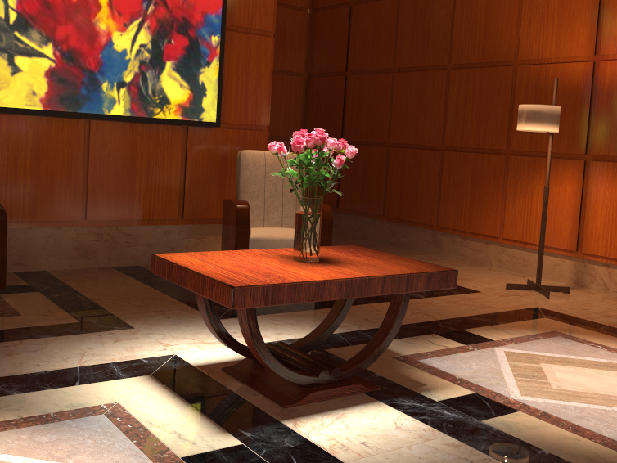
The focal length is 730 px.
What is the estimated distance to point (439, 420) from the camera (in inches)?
116

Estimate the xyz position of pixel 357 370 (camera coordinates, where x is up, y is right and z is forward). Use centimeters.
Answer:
(-61, 21, 321)

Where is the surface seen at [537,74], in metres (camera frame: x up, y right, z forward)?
(1.36, 1.98, 6.28)

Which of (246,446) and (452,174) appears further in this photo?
(452,174)

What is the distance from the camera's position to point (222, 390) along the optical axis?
10.1 ft

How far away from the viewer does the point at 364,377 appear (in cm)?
339

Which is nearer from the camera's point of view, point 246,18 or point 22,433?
point 22,433

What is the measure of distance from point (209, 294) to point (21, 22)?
3115mm

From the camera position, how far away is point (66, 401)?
2853 mm

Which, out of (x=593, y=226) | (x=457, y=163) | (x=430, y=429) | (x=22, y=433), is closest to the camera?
(x=22, y=433)

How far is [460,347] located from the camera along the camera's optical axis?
13.2ft

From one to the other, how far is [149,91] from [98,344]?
8.13 feet

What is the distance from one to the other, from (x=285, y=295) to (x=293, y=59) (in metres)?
6.54

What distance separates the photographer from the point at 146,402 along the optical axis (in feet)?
9.53

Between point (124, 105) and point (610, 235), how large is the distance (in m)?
3.91

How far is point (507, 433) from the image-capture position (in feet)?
9.37

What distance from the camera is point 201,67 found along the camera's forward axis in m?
5.69

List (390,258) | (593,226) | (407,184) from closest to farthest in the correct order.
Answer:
(390,258)
(593,226)
(407,184)

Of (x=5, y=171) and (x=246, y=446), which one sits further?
(x=5, y=171)

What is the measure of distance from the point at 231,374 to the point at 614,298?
360cm

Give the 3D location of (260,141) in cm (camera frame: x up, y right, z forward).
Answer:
(78, -41, 618)

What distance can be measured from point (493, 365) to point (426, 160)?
3927 mm

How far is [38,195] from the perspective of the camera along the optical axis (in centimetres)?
515
